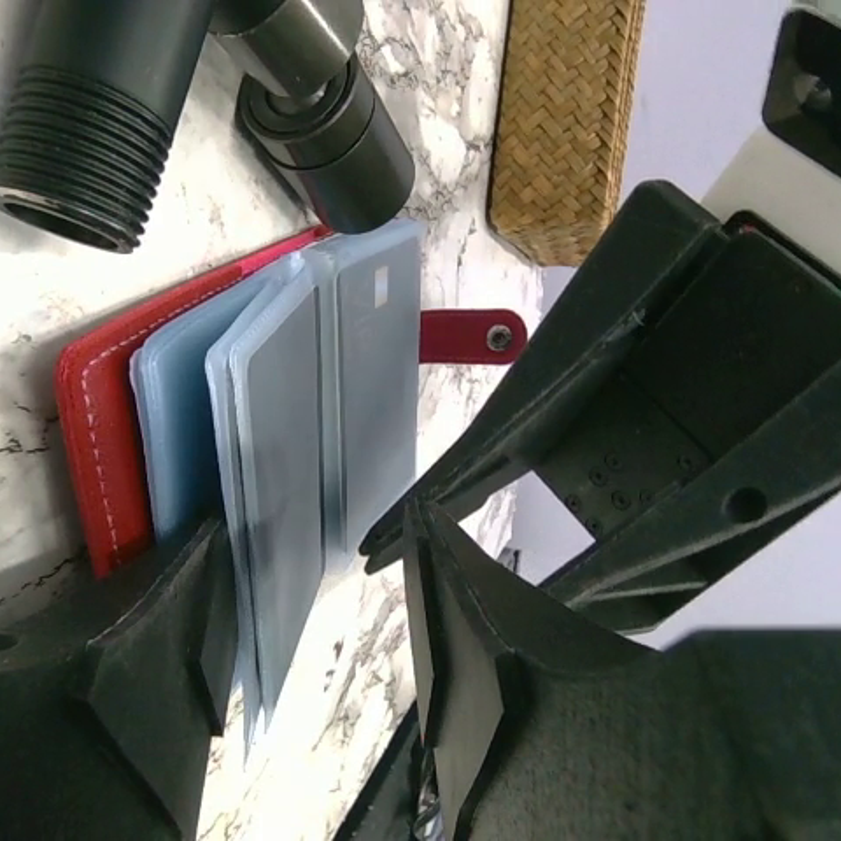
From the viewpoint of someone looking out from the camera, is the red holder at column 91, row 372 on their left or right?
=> left
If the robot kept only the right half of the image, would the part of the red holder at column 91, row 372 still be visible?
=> no
